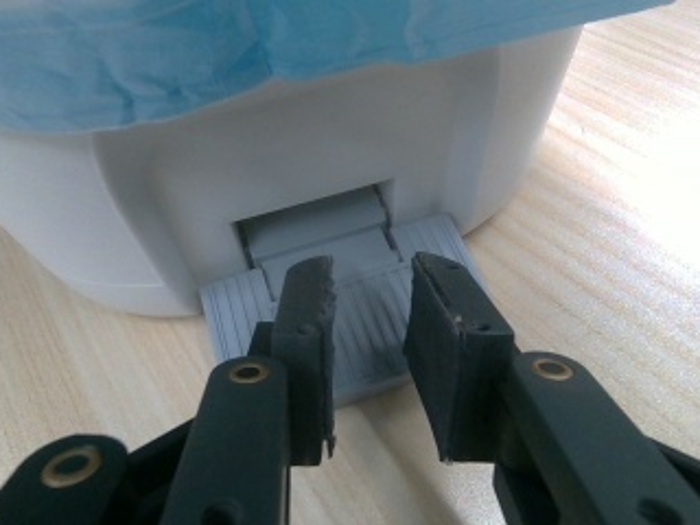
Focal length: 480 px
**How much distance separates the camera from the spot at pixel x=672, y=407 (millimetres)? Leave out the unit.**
116

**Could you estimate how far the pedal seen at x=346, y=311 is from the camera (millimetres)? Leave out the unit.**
106

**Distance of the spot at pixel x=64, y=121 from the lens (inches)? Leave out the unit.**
2.4

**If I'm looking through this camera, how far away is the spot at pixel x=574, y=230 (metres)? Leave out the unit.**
0.149

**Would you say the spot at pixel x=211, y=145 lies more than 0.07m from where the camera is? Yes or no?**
yes

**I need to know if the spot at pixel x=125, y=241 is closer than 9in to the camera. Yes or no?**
yes

